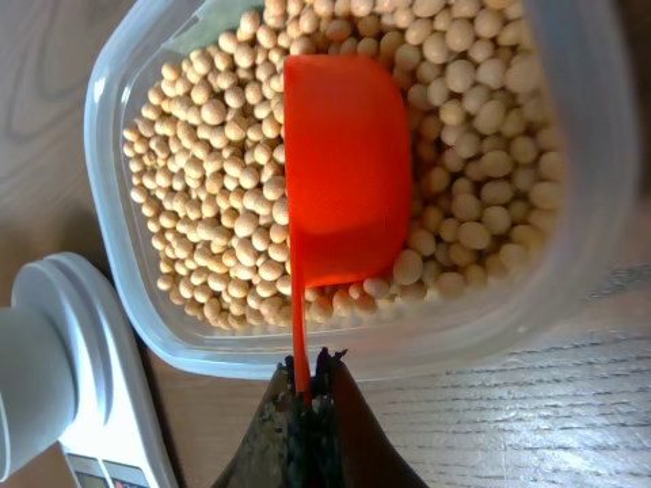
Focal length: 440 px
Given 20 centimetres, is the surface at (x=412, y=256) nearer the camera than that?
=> Yes.
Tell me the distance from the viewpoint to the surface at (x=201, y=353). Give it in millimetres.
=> Somewhere near 144 millimetres.
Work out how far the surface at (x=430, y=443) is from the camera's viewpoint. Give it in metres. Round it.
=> The depth is 0.18 metres.
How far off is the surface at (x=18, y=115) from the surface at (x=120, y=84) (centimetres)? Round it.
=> My estimate is 31 centimetres.
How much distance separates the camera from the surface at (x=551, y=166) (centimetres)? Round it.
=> Maybe 9 centimetres.
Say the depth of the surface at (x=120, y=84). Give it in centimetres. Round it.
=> I'd estimate 15 centimetres.
